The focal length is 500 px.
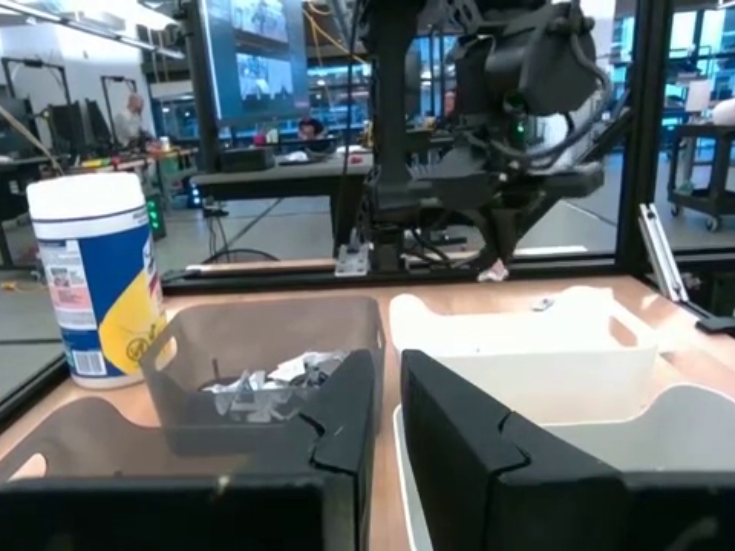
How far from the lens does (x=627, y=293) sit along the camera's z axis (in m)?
0.68

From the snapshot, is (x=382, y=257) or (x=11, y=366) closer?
(x=382, y=257)

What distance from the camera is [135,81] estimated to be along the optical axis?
15.792 ft

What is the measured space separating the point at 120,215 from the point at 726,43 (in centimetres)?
517.1

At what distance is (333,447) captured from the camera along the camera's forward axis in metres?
0.06

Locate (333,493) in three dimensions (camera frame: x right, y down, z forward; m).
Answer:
(-0.003, 0.019, 0.043)

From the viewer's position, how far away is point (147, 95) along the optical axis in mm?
4952

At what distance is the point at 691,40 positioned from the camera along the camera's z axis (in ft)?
13.74

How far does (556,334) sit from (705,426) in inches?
7.64

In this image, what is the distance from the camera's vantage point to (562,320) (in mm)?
492

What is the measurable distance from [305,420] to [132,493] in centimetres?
3.9

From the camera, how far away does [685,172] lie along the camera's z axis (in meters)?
4.02

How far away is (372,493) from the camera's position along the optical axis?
1.115 ft

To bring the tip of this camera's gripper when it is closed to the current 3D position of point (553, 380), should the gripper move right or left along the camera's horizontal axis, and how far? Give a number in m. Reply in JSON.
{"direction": "right", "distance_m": 0.134}

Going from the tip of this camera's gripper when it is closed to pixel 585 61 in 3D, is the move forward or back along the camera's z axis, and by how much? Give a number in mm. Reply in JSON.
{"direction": "forward", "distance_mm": 266}

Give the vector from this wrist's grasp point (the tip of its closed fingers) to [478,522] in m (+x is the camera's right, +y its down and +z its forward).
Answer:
(0.011, 0.011, -0.047)

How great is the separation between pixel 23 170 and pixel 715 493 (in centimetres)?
522.7

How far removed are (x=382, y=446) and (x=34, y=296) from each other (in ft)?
13.96

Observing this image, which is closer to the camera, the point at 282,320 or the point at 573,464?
the point at 573,464

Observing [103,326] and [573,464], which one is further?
[103,326]

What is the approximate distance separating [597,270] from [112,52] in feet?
18.16

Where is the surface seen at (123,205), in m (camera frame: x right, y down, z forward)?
(-0.231, -0.066, 0.454)

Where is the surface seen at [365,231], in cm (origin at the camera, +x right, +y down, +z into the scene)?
(-0.5, -6.8, 78.3)

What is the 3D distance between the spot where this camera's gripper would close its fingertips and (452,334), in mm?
395

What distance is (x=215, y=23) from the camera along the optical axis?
1.06 metres

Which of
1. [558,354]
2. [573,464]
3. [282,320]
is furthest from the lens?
[282,320]

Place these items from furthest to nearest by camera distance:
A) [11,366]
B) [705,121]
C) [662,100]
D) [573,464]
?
1. [705,121]
2. [11,366]
3. [662,100]
4. [573,464]
